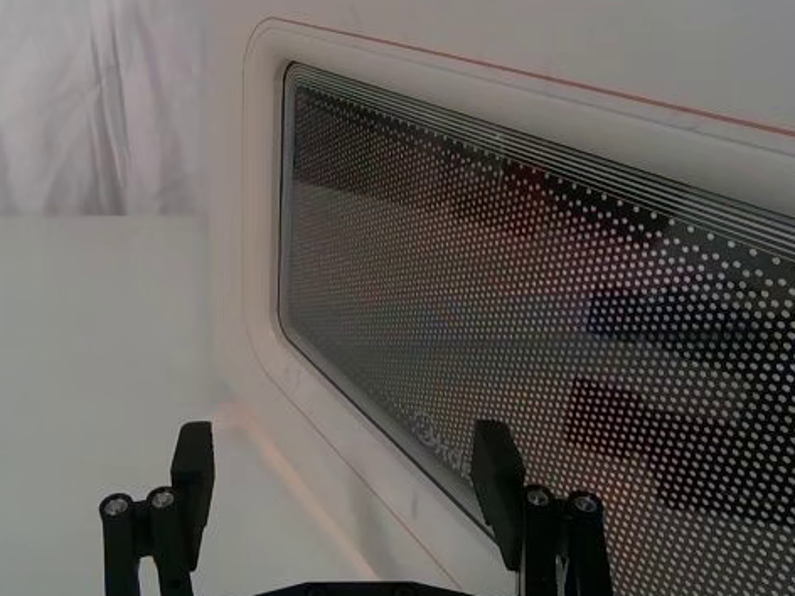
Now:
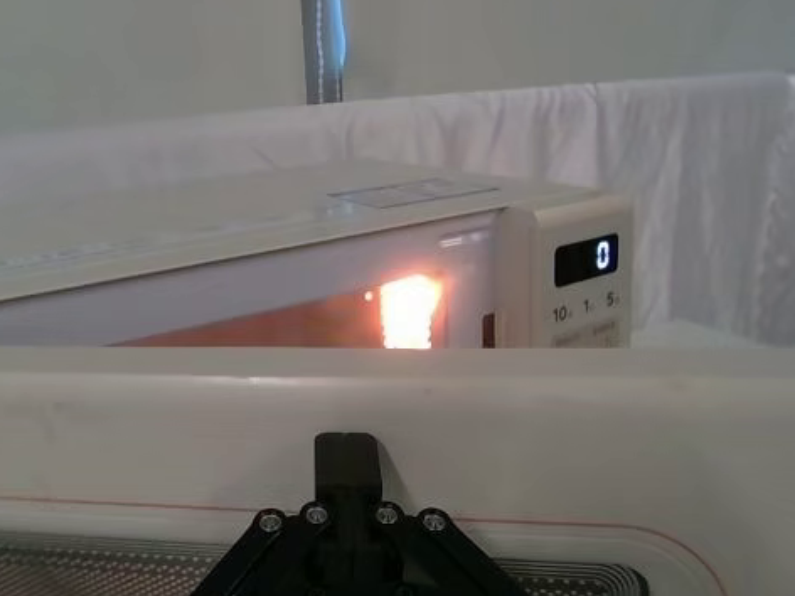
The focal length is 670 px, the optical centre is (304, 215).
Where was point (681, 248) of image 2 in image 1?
out of view
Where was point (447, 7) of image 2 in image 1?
out of view
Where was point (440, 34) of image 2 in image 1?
out of view
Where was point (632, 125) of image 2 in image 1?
out of view
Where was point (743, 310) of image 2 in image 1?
out of view
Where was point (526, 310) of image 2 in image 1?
out of view
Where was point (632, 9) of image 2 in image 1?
out of view
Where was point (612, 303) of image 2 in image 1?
out of view
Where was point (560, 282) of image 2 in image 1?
out of view
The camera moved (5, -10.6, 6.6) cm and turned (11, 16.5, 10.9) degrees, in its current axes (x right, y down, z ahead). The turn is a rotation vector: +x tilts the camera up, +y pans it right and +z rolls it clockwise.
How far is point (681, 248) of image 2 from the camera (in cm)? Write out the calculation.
In image 1: out of view, so can't triangulate
Estimated depth ≈ 94.2 cm
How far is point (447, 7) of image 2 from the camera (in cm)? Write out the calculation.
In image 1: out of view, so can't triangulate
Estimated depth ≈ 101.1 cm
